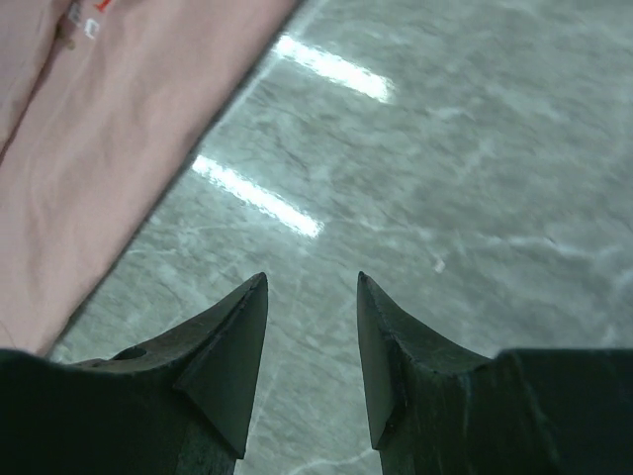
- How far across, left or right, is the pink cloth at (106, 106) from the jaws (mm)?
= left 149
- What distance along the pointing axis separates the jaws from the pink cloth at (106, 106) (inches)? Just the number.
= 6.3
